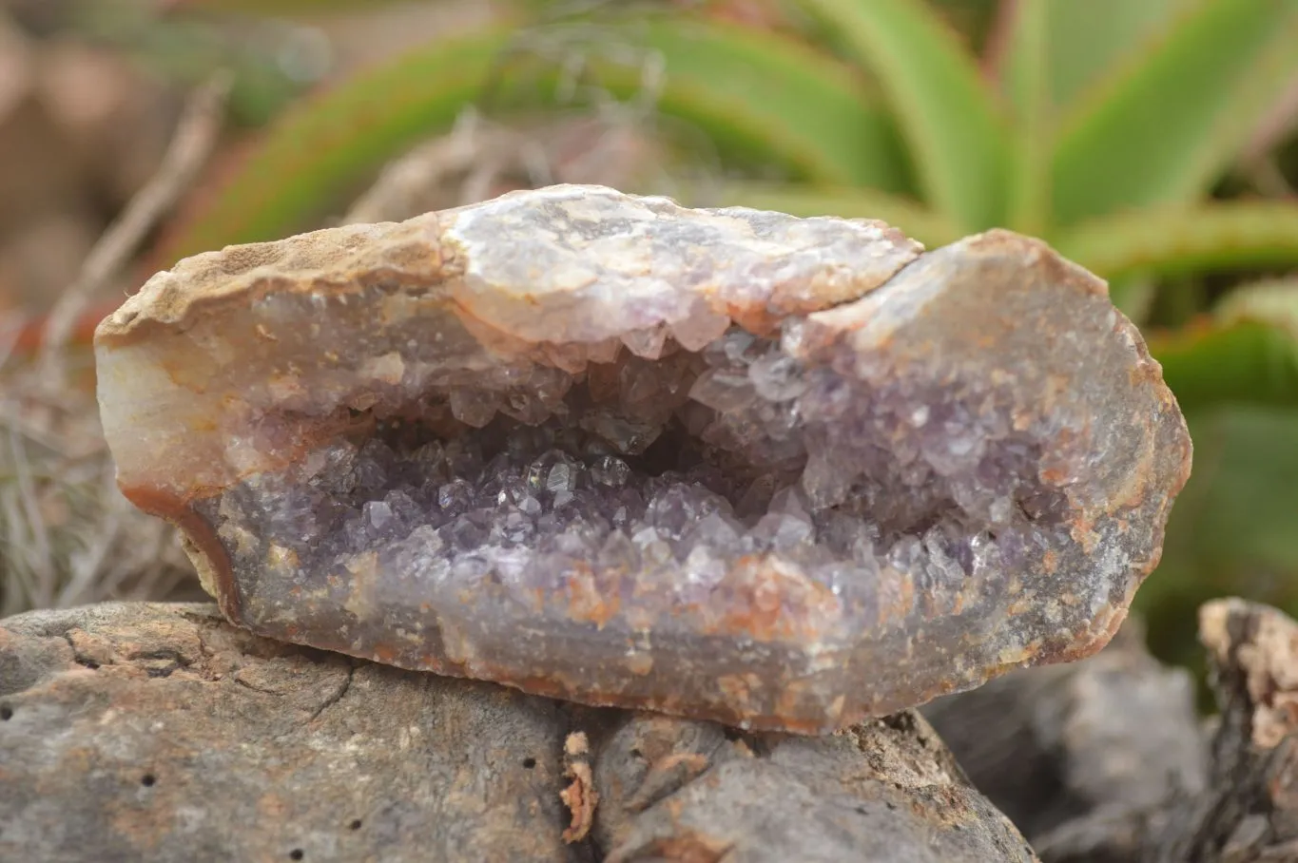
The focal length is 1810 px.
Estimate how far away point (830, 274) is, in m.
0.176
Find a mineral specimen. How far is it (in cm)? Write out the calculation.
Location: (649, 450)
Opposite edges: (104, 412), (1179, 489)
Span in pixels = sqrt((1179 - 104)^2 + (489 - 412)^2) = 1078 px
Real span ≈ 10.8 cm
Distance = focal length * real span / span in pixels = 1810 * 10.8 / 1078 = 18.1 cm
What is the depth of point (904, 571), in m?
0.182
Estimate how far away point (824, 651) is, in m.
0.177
